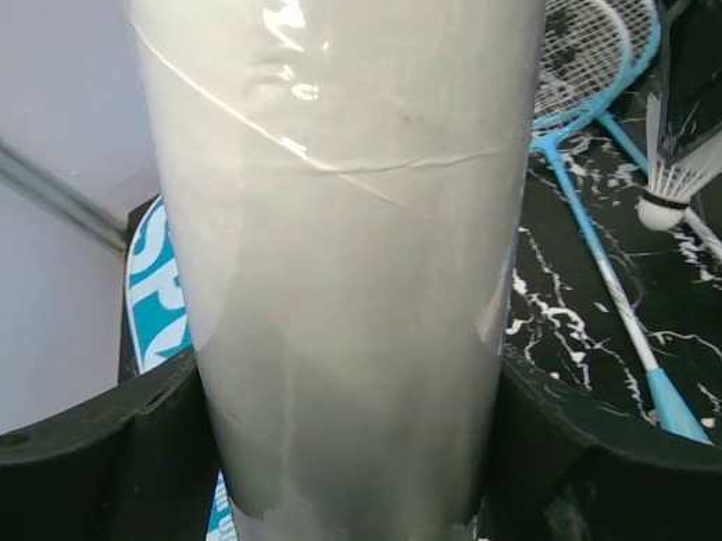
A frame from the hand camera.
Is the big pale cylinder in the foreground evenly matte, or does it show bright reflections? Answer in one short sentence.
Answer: It shows bright, shiny reflections near its top.
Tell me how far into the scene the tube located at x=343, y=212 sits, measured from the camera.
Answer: 0.070 m
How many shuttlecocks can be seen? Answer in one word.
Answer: One
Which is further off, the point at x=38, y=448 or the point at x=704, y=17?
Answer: the point at x=704, y=17
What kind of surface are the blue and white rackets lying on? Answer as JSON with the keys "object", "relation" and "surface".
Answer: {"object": "rackets", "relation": "on", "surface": "black surface with white marble-like veins"}
